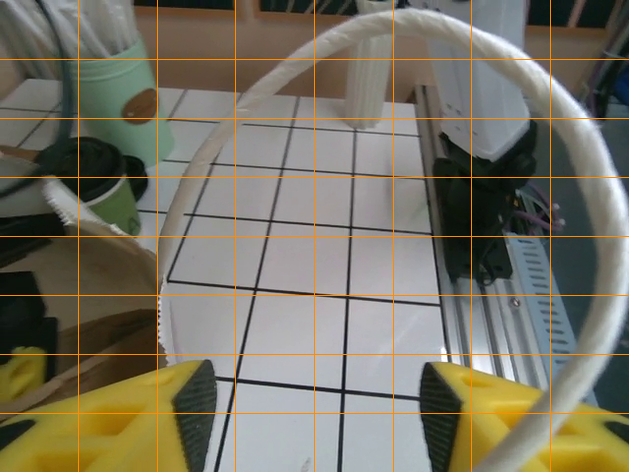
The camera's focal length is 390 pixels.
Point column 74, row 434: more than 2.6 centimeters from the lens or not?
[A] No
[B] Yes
B
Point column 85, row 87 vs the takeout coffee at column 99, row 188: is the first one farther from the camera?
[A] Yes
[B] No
A
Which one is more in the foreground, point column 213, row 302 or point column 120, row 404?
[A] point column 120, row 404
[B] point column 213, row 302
A
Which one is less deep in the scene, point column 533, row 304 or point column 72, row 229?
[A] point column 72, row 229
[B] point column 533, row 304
A
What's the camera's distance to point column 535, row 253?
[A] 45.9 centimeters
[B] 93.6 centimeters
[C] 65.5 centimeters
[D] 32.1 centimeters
A
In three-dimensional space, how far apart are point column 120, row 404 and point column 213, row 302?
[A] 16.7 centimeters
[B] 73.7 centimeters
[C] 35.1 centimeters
C
